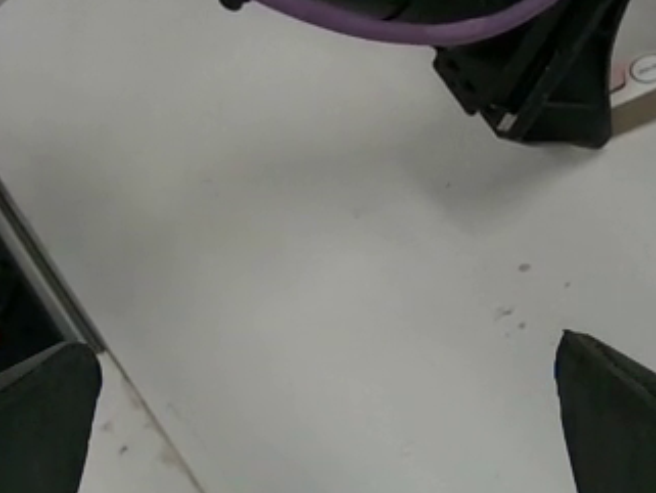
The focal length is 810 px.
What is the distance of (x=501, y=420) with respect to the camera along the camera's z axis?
39.3 centimetres

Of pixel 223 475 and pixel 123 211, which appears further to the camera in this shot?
pixel 123 211

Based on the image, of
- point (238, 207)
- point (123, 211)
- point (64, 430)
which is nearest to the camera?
point (64, 430)

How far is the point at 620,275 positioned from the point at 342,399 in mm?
157

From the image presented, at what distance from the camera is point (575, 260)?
416 mm

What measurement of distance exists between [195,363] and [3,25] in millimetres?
406

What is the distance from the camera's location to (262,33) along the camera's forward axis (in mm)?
582

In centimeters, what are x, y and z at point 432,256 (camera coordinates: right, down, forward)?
(5.8, 0.6, 44.9)

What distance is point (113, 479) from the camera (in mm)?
460

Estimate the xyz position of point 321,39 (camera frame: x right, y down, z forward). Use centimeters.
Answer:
(-0.4, -14.1, 55.6)

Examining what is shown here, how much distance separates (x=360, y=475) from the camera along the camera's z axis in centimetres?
40.7

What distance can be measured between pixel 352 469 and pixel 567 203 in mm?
181

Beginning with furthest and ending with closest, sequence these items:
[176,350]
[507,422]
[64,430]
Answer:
[176,350], [507,422], [64,430]

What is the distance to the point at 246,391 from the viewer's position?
0.454 meters

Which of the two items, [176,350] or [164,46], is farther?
[164,46]

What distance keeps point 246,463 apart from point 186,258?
0.465 ft

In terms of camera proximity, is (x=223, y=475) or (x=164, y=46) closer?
(x=223, y=475)

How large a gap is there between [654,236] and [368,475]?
189 millimetres

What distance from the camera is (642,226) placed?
411 millimetres

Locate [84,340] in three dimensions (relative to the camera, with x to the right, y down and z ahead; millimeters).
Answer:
(-154, 60, 517)

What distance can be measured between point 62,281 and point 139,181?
0.279 ft

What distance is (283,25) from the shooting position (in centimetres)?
57.7

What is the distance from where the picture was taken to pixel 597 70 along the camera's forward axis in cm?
38.5
